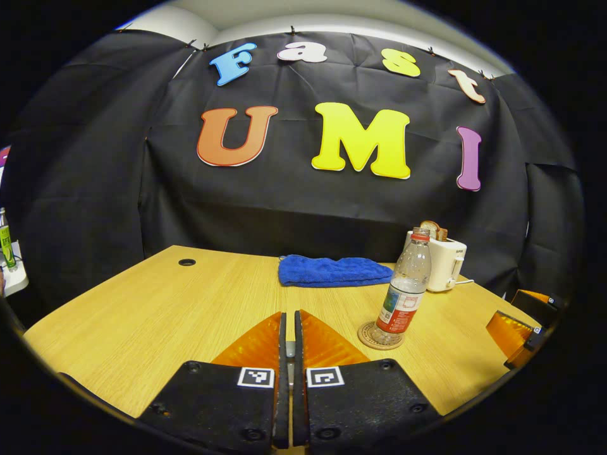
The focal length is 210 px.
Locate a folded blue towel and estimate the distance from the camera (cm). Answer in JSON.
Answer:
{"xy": [332, 271], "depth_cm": 56.0}

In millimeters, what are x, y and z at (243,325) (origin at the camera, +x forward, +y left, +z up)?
(308, 105, -199)

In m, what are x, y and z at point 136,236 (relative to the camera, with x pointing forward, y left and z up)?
(0.633, 0.692, -0.041)

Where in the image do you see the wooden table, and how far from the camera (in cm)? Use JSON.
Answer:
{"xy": [154, 316], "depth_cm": 25.8}

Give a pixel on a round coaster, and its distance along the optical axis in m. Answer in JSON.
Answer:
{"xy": [367, 337], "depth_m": 0.298}

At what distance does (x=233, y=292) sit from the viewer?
42.2cm

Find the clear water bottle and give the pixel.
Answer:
[405, 284]

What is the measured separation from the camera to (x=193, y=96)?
0.619 meters

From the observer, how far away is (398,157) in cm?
61.0

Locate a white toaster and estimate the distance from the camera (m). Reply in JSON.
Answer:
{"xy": [445, 261], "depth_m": 0.443}

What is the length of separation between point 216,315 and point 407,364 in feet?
1.149

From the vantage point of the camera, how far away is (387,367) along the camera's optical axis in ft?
0.208

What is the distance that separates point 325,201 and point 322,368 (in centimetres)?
61.3

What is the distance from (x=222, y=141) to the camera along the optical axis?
650 mm

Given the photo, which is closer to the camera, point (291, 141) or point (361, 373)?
point (361, 373)

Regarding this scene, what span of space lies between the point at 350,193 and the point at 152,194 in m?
0.774

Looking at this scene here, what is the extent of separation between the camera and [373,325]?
338mm

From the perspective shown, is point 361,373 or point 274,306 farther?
point 274,306

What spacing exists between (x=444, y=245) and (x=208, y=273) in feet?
2.106

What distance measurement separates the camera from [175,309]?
0.990ft

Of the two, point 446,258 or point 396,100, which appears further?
point 396,100

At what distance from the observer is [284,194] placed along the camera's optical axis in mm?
659
